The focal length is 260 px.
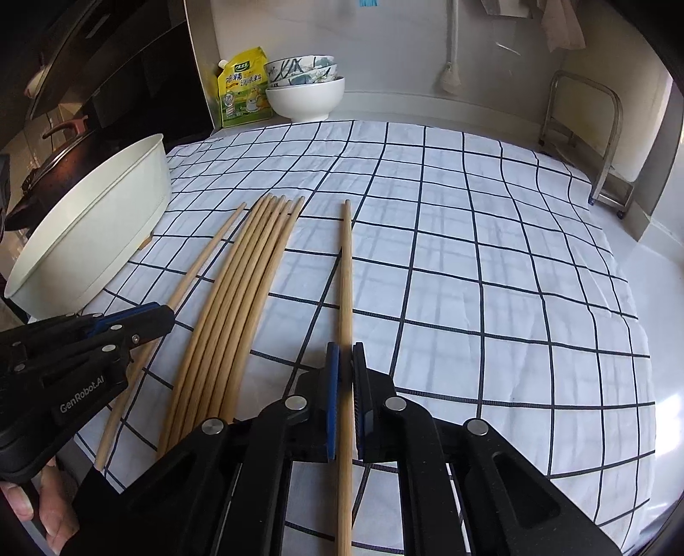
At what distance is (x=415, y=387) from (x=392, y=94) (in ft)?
1.610

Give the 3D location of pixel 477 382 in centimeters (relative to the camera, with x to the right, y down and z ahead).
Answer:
(6.8, 4.6, 11.5)

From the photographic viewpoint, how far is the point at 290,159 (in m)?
0.280

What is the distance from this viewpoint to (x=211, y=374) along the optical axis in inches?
4.89

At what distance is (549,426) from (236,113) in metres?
0.657

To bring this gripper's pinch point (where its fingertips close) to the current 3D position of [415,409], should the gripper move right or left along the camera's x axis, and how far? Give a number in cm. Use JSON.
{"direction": "right", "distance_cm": 2.1}

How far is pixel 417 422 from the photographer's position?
66 millimetres

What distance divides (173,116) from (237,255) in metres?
0.549

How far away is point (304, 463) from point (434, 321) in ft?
0.327

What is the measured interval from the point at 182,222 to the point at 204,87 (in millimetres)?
397

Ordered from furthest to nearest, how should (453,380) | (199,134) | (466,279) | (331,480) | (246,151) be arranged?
(199,134) > (246,151) > (466,279) > (453,380) > (331,480)

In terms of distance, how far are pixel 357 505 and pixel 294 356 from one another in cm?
8.1

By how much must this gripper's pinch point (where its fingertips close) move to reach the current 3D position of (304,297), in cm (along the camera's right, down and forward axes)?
(-2.4, -3.3, 2.6)

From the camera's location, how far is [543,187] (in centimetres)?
22.1

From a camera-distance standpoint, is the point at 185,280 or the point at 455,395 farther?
the point at 185,280

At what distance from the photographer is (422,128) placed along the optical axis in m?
0.263

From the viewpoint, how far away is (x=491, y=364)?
11.9 centimetres

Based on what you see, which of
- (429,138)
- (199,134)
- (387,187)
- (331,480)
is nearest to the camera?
(331,480)

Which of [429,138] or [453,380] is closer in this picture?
[453,380]

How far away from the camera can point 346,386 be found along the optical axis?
0.387ft

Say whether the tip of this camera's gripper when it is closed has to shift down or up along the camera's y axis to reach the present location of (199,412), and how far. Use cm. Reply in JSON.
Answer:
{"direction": "down", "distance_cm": 2.6}

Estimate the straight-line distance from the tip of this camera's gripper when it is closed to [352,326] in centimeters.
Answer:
2.2

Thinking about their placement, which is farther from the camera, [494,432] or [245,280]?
[245,280]

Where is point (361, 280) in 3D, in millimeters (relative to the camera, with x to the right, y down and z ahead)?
(11, -7, 161)

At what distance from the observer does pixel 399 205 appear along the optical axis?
0.207 meters

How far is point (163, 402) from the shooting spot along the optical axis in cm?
11.6

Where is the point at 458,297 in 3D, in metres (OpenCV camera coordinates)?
(0.069, 0.004, 0.147)
